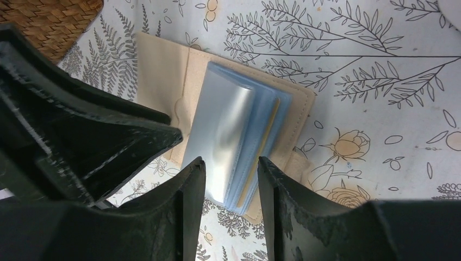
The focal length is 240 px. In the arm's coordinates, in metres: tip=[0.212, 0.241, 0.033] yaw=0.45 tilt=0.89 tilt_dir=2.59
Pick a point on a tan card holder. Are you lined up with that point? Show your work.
Tan card holder: at (172, 63)
Going straight down, the gripper lands at: (243, 156)
Offset right in the image ≈ -0.078 m
Offset up in the image ≈ 0.069 m
Image right, in the arm's axes = (cos(yaw), sin(yaw)) = (cos(0.45), sin(0.45)) = (0.900, 0.435)
Image up, in the arm's axes = (-sin(yaw), cos(yaw)) = (-0.435, 0.900)
Move = offset right × image right + offset up × image up = -0.078 × (0.900, 0.435) + 0.069 × (-0.435, 0.900) = (-0.100, 0.028) m
Target = tip + move = (0.212, 0.241) + (-0.100, 0.028) = (0.112, 0.269) m
Distance to move = √((-0.100)² + 0.028²) = 0.104 m
Lined up (within 0.02 m)? 0.104 ≥ 0.02, so no
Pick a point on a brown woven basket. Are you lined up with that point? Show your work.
Brown woven basket: at (51, 21)
Going straight down, the gripper lands at: (243, 156)
Offset right in the image ≈ -0.214 m
Offset up in the image ≈ 0.119 m
Image right, in the arm's axes = (cos(yaw), sin(yaw)) = (cos(0.45), sin(0.45)) = (0.900, 0.435)
Image up, in the arm's axes = (-sin(yaw), cos(yaw)) = (-0.435, 0.900)
Move = offset right × image right + offset up × image up = -0.214 × (0.900, 0.435) + 0.119 × (-0.435, 0.900) = (-0.244, 0.014) m
Target = tip + move = (0.212, 0.241) + (-0.244, 0.014) = (-0.032, 0.255) m
Distance to move = √((-0.244)² + 0.014²) = 0.244 m
Lined up (within 0.02 m)? 0.244 ≥ 0.02, so no
